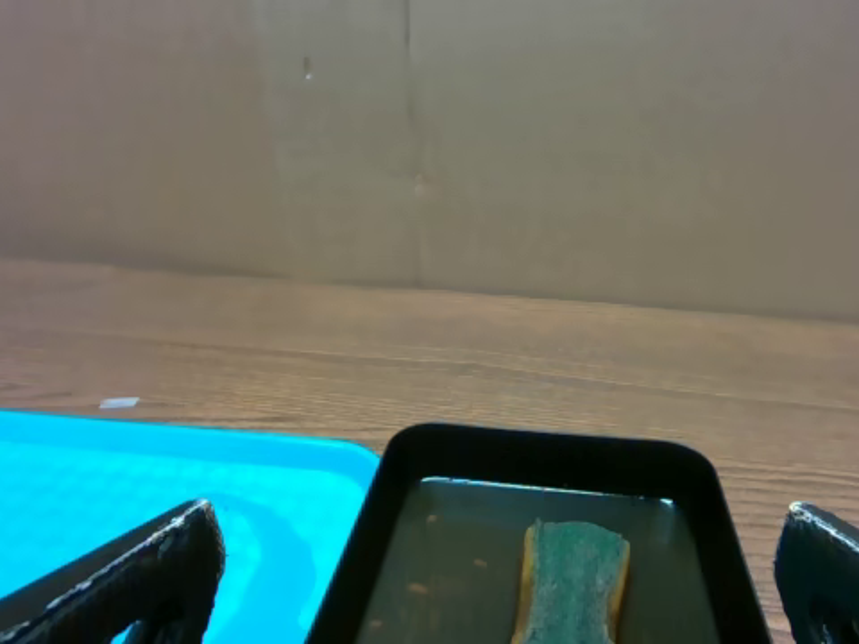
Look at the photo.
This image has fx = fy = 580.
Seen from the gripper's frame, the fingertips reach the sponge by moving 36 mm right, 144 mm down and 127 mm forward.
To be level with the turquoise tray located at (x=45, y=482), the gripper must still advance 209 mm.
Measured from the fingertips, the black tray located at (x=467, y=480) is 276 mm away.
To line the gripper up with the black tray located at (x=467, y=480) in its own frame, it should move 19 mm left and 171 mm down.
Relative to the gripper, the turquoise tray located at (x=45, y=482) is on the left.
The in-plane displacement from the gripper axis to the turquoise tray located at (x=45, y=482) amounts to 281 mm left and 169 mm down.
